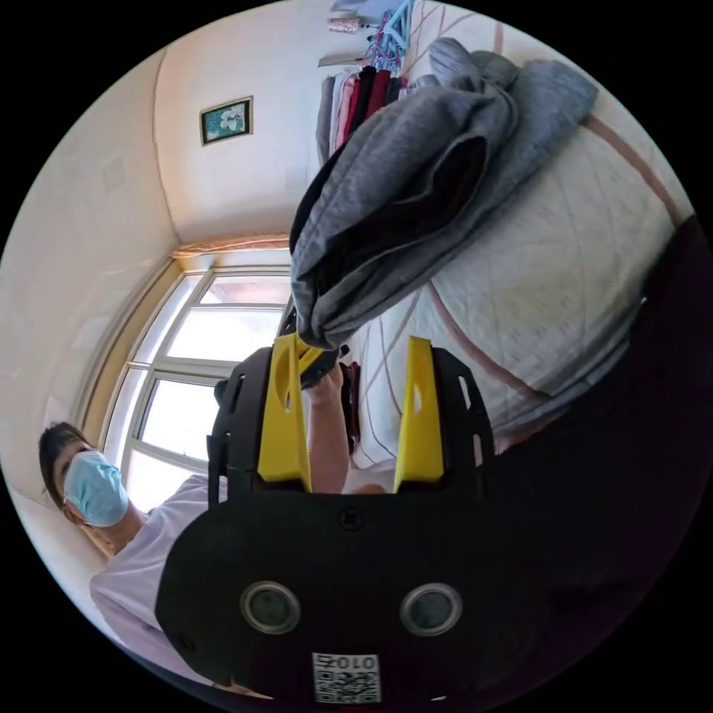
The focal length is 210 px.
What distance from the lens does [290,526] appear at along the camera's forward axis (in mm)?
42

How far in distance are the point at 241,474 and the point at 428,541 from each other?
6.0cm

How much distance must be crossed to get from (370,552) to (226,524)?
0.127 feet

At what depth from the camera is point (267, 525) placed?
42 millimetres

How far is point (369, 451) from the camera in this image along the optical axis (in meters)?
0.60

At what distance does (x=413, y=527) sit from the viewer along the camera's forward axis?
43 mm

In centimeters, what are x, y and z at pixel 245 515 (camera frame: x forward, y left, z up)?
(4.3, 3.0, -4.0)

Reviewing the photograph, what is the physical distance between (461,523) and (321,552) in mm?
37

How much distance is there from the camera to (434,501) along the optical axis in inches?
1.88

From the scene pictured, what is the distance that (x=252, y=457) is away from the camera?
0.06 m

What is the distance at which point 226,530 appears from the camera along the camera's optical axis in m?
0.04

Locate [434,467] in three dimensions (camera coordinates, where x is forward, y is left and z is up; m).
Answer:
(0.063, -0.026, -0.034)

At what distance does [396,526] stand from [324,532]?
0.060 feet

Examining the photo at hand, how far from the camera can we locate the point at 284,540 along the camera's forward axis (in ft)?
0.13

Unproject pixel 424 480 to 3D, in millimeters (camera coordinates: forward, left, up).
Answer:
(61, -22, -38)

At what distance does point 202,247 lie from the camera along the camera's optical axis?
184.2 centimetres
